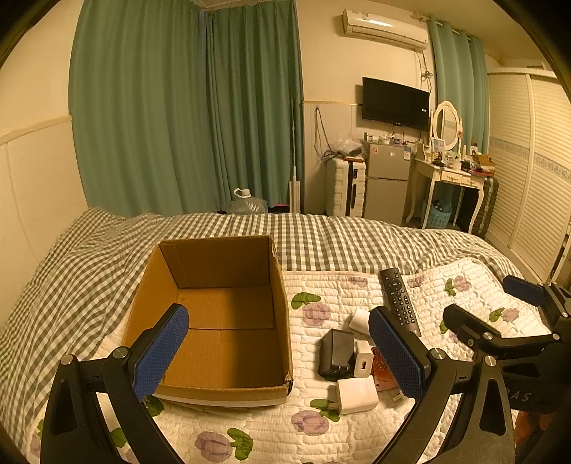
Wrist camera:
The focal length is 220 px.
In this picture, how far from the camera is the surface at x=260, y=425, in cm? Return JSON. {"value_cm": 20.6}
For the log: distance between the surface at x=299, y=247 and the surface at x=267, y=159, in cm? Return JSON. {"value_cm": 187.5}
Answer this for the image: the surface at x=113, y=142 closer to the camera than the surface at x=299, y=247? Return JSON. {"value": false}
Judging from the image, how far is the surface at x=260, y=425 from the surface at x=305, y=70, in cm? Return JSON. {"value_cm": 238.4}
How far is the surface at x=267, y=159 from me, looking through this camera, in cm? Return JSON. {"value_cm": 212.1}
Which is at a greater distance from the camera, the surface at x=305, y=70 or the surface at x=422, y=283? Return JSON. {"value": "surface at x=305, y=70"}
